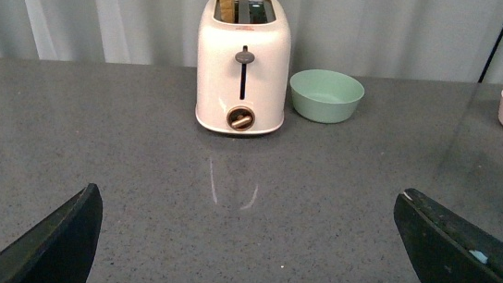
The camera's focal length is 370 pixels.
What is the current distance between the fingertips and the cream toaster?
37.5 centimeters
